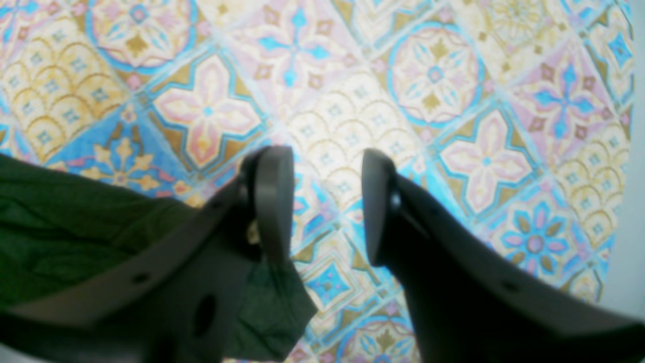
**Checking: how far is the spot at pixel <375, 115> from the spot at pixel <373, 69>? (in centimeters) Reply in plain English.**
In the real scene, the spot at pixel <375, 115> and the spot at pixel <373, 69> are separated by 3.9 cm, point to point.

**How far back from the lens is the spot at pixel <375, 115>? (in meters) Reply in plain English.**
From the lens, the spot at pixel <375, 115> is about 0.238 m away.

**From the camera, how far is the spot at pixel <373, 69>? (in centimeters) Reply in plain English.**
The spot at pixel <373, 69> has a depth from the camera of 23.5 cm.

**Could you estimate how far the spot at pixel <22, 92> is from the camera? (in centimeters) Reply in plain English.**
From the lens, the spot at pixel <22, 92> is about 21.2 cm away.

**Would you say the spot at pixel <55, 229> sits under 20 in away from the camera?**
Yes

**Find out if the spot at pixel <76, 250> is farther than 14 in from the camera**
No

